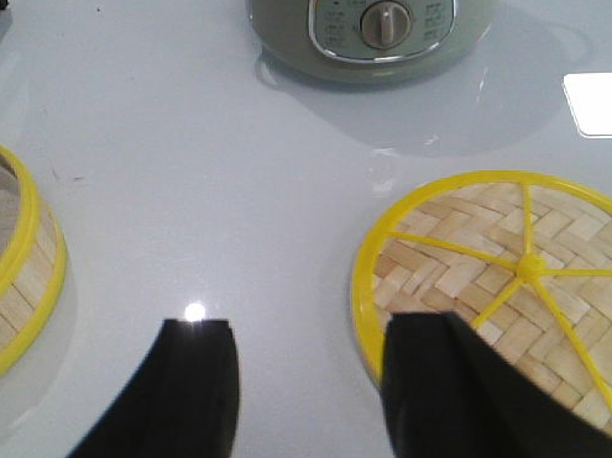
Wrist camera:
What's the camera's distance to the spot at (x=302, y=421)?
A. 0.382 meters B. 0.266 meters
A

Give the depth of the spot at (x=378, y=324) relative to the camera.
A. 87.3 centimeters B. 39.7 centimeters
B

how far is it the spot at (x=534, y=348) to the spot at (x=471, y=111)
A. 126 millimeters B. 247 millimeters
B

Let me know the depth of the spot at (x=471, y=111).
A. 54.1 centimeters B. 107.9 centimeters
A

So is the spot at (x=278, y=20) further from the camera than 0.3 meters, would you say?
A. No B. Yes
B

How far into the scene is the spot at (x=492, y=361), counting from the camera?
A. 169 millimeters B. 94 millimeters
B

